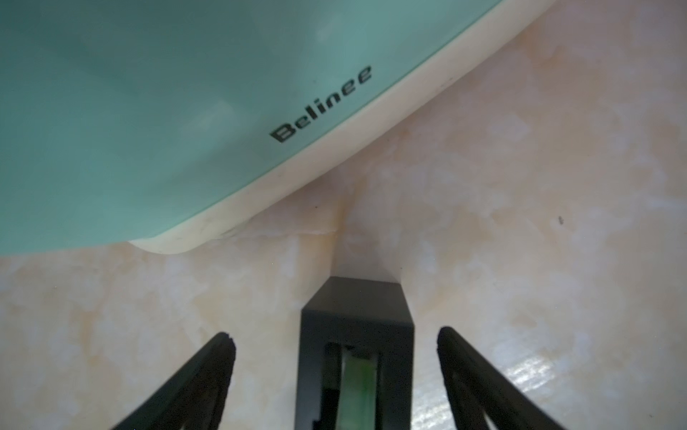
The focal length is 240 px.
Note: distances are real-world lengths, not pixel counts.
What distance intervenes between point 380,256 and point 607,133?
13.4cm

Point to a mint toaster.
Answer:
(149,111)

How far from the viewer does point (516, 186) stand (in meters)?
0.133

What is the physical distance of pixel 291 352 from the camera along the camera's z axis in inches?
6.04

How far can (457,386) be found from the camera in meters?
0.084

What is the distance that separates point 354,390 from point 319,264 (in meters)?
0.073

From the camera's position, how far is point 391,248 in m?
0.145

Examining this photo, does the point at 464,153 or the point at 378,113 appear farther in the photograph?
the point at 464,153

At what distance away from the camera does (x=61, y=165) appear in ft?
0.210

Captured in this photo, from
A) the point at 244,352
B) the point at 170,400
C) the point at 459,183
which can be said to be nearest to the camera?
the point at 170,400

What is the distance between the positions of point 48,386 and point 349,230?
0.871 ft

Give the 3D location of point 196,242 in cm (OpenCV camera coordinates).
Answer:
(-8.5, 2.0, 14.7)

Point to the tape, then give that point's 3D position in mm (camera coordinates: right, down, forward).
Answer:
[356,319], at (8, 40, 91)

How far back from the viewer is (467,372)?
7.6cm

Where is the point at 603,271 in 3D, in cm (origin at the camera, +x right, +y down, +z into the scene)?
(13.9, 3.1, 12.4)

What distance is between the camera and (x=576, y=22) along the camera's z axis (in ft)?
0.431

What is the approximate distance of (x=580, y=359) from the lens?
0.123m

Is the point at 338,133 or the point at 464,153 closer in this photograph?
the point at 338,133

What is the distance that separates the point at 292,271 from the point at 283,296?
0.054ft
